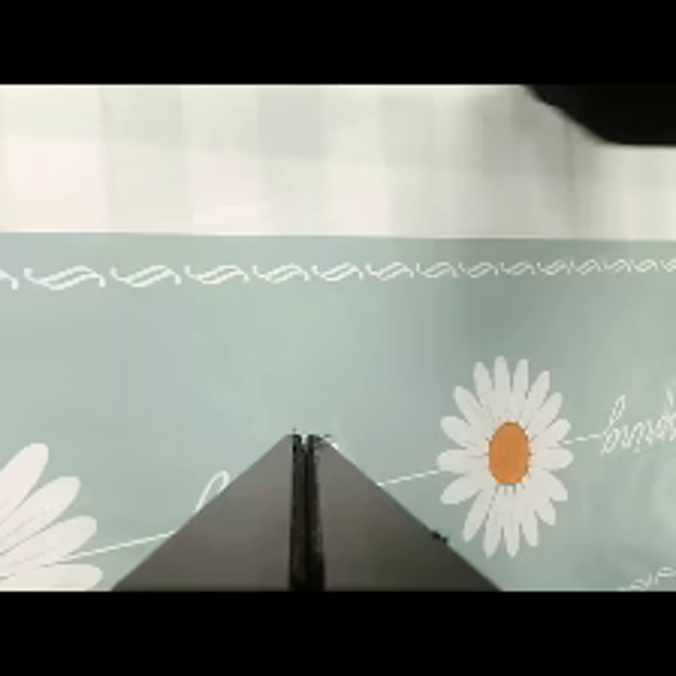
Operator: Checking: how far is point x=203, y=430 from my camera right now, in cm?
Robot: ~33.0 cm
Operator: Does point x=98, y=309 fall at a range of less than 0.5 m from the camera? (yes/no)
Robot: yes
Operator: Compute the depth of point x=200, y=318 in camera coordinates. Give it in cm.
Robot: ~33.2 cm
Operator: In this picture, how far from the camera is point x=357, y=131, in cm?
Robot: ~38.7 cm
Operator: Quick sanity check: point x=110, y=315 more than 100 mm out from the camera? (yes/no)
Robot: yes
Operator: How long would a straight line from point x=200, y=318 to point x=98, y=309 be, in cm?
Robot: ~4.7 cm
